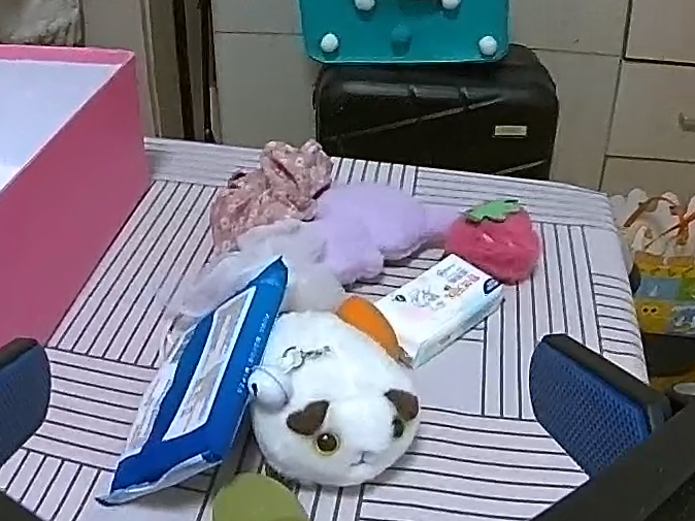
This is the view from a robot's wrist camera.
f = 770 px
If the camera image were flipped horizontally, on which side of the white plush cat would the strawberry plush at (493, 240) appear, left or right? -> left
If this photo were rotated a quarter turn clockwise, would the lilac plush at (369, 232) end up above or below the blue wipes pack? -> below
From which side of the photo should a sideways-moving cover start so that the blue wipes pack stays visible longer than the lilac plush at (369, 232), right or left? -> right
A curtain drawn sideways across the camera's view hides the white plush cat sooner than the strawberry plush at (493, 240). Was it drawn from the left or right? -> left
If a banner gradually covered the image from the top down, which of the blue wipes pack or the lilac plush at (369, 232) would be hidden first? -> the lilac plush
